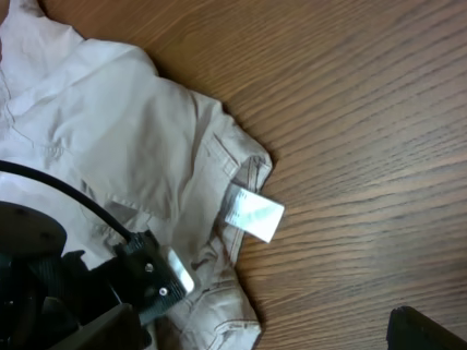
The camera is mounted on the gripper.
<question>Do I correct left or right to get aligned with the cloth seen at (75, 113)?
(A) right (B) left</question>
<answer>(B)</answer>
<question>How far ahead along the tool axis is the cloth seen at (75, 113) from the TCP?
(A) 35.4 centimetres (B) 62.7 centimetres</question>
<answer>(A)</answer>
